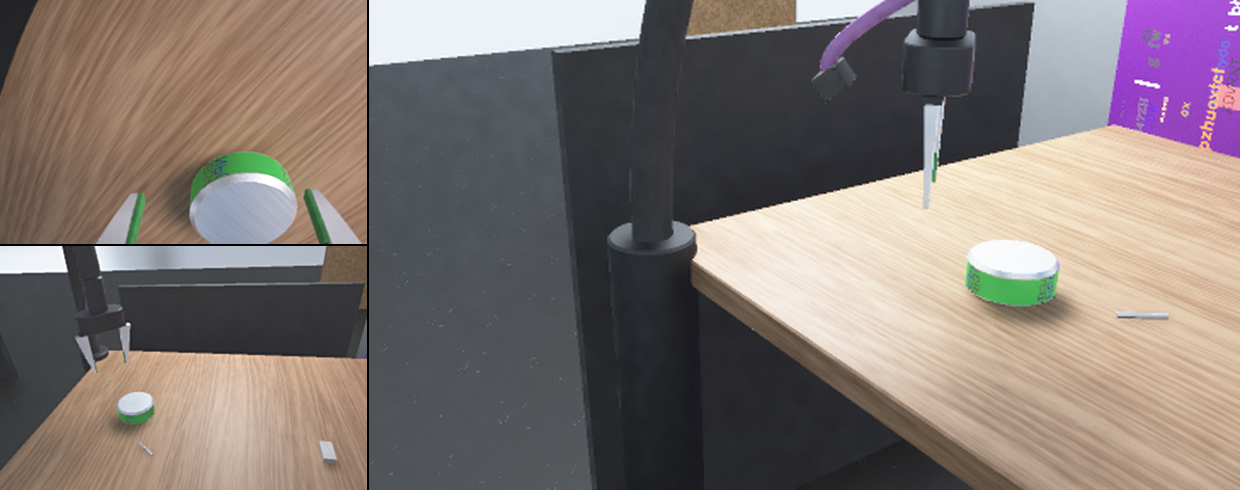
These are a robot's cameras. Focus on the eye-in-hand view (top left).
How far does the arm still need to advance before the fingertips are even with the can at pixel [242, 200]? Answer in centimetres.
That'd be 6.0 centimetres.

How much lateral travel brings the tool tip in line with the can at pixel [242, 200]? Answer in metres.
Estimate: 0.017 metres right.

